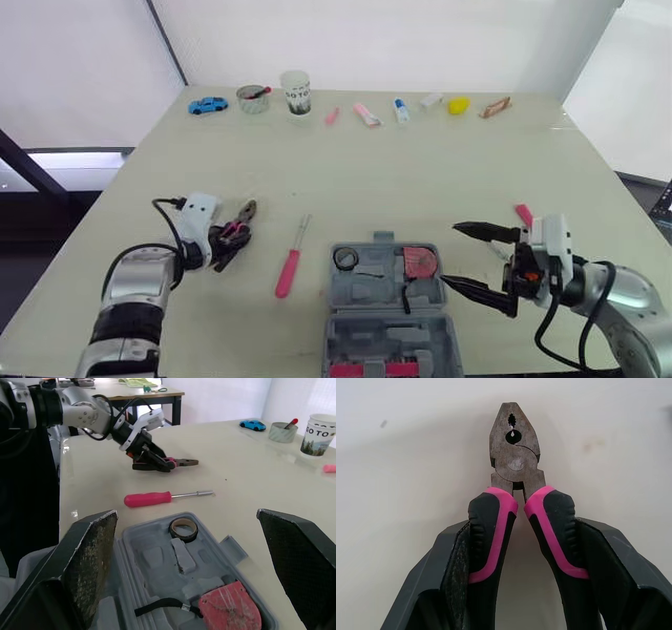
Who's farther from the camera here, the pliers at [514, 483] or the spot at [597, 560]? The pliers at [514, 483].
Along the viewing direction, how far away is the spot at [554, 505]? 8.4 cm.
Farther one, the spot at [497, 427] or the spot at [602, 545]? The spot at [497, 427].
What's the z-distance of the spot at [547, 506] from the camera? 8.4 cm.
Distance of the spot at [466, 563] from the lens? 7.3 cm.
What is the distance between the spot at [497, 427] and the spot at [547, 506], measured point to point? 5.4 cm.
